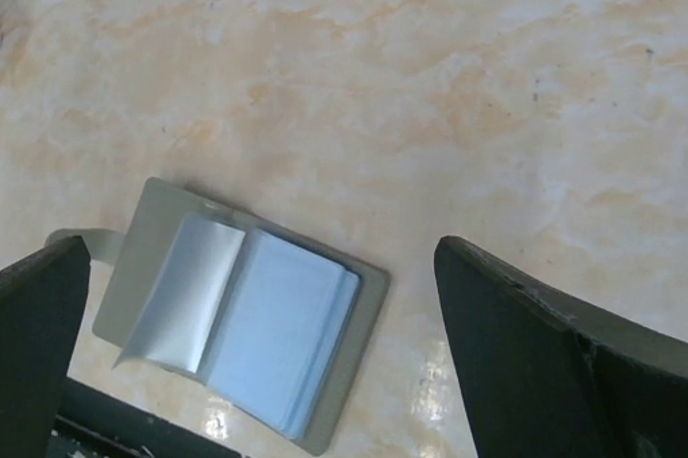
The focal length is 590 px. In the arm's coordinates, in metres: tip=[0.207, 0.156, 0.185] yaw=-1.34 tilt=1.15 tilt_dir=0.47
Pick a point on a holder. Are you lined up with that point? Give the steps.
Holder: at (243, 310)
Where the gripper would land if it went straight down: (421, 271)
Error right in the image ~ -0.097 m
Error up in the image ~ -0.021 m
Image right, in the arm's axes = (cos(yaw), sin(yaw)) = (cos(-1.34), sin(-1.34)) = (0.229, -0.973)
Image up, in the arm's axes = (-sin(yaw), cos(yaw)) = (0.973, 0.229)
Move = error right * image right + error up * image up = -0.097 * (0.229, -0.973) + (-0.021) * (0.973, 0.229) = (-0.043, 0.090) m
New position = tip + move = (0.207, 0.156) + (-0.043, 0.090) = (0.164, 0.246) m
Distance to move = sqrt((-0.043)**2 + 0.090**2) = 0.100 m
Lined up (within 0.02 m)? 0.100 >= 0.02, so no
